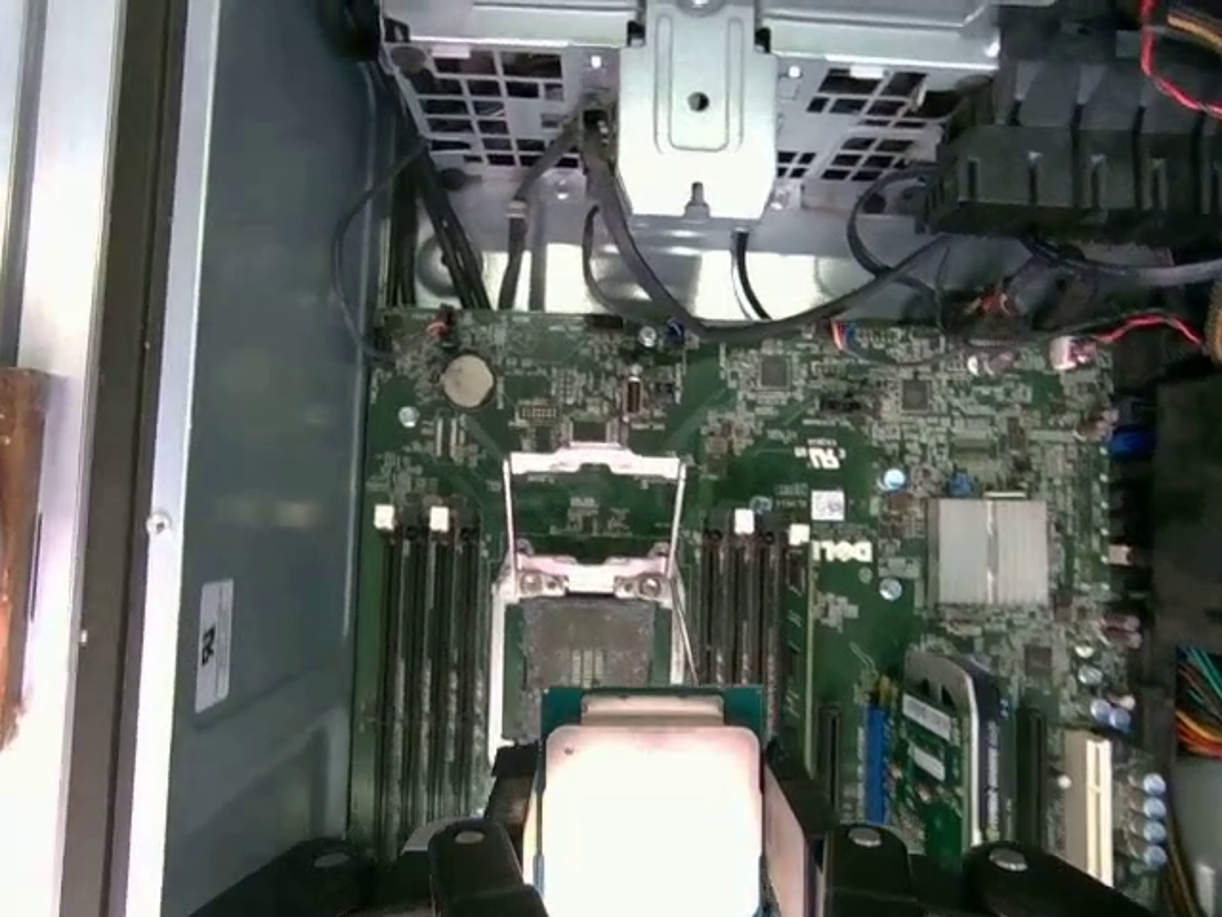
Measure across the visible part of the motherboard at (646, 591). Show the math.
Real size ≈ 30.6 cm
Edge pixels: (358, 574), (1126, 620)
Apparent size = √((1126 - 358)² + (620 - 574)²) = 769 px
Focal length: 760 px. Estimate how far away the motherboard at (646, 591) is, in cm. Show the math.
Distance = focal length × real size / apparent size = 760 × 30.6 / 769 = 30.2 cm
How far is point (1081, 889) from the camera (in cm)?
9.6
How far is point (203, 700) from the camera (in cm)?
18.1
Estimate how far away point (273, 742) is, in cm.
22.5
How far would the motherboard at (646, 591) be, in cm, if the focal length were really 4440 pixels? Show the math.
Distance = focal length × real size / apparent size = 4440 × 30.6 / 769 = 176.7 cm
